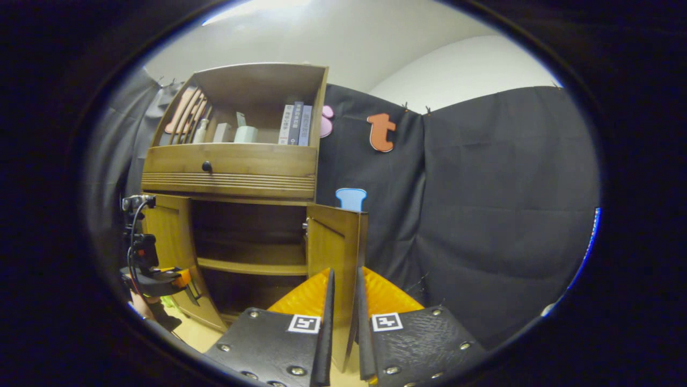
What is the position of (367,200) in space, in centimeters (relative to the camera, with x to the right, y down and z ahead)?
(11.2, 1.3, 81.8)

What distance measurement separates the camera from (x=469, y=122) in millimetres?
641

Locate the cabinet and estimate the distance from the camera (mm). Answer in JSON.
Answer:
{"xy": [231, 172], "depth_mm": 330}

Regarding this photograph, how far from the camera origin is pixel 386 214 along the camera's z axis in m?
0.82

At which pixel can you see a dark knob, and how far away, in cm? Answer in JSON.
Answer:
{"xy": [207, 166], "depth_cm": 29.3}

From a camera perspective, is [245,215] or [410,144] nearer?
[245,215]

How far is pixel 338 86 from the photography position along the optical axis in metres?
0.86

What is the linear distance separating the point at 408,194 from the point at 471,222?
1.201 ft

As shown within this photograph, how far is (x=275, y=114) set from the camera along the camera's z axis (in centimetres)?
62.8

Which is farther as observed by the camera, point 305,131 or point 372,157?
point 372,157

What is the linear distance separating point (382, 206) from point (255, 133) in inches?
25.98

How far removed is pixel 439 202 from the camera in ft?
2.44

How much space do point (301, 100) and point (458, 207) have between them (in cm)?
87.6

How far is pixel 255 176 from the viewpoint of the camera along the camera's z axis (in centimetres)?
35.3

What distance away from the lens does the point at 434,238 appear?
0.72 meters

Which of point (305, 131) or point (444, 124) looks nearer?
point (305, 131)

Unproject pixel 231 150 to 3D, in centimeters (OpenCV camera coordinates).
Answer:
(-26.7, -12.7, 33.0)

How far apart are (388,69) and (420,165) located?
184.7 centimetres

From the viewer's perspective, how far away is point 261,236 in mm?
619
